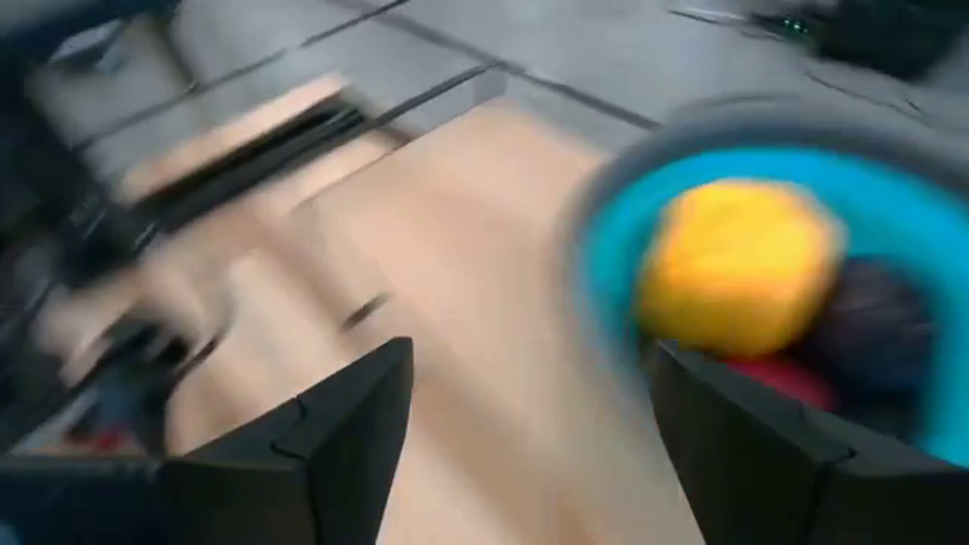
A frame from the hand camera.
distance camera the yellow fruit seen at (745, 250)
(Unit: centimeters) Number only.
20.6
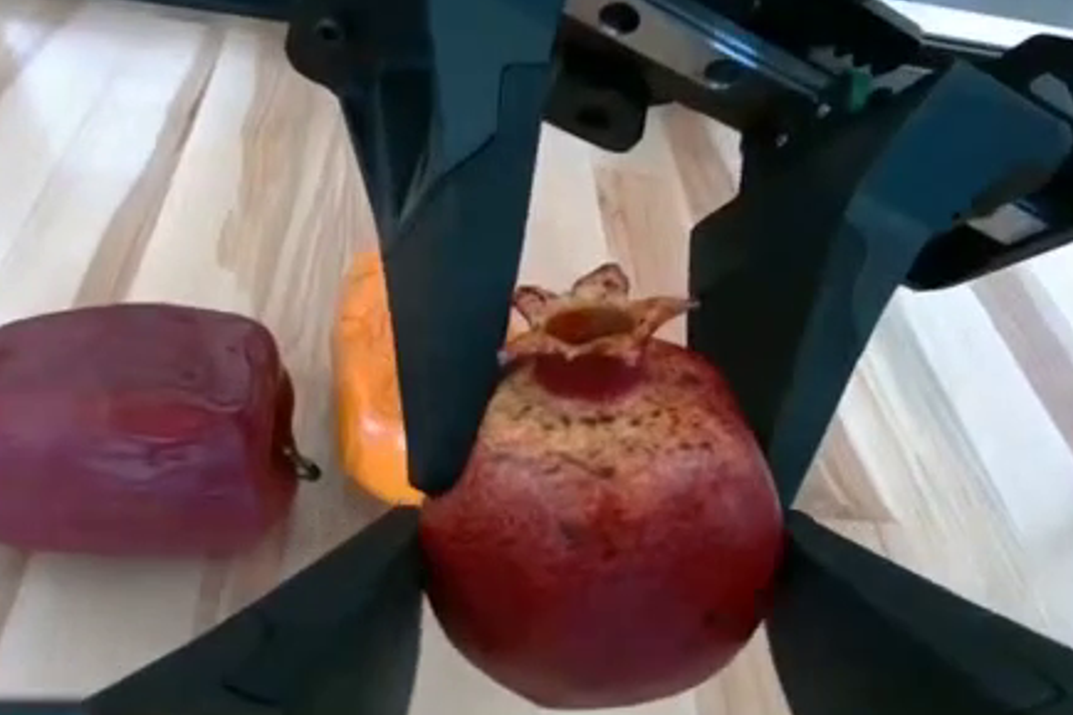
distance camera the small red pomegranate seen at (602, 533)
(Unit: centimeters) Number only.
8.6
